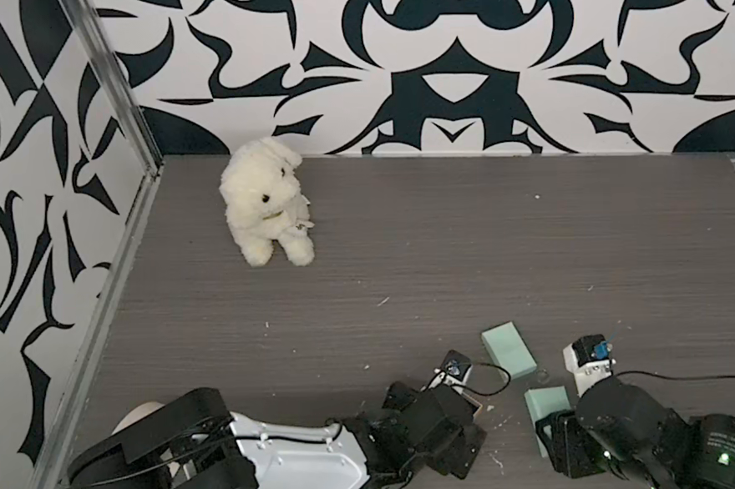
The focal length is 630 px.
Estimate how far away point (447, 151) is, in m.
1.262
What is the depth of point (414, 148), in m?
1.264
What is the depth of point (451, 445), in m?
0.700
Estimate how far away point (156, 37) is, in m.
1.057
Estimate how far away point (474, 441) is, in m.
0.811
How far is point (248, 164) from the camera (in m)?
0.939
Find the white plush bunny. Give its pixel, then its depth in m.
(267, 206), 0.951 m
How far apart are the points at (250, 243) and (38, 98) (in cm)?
37.1
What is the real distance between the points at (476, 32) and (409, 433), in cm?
67.5
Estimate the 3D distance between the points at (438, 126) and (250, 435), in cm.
81.1
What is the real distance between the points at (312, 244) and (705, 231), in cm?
69.1
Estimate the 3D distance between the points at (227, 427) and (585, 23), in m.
0.861
